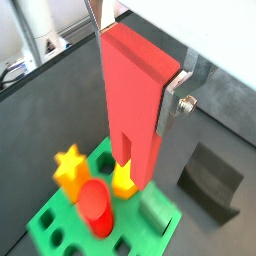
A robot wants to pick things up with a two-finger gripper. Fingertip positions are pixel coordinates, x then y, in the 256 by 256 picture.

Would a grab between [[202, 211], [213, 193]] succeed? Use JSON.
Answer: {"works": true}

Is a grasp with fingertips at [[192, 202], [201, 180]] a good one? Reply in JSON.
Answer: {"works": true}

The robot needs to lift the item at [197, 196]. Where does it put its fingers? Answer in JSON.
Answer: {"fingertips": [[198, 210], [210, 190]]}

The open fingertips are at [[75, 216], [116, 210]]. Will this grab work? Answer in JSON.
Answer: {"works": true}

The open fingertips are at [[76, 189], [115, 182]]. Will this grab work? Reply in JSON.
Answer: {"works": false, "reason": "slips"}

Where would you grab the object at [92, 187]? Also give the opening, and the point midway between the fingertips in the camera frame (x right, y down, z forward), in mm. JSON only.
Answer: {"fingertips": [[76, 221], [114, 192]], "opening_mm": 71, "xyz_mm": [-49, 99, 267]}

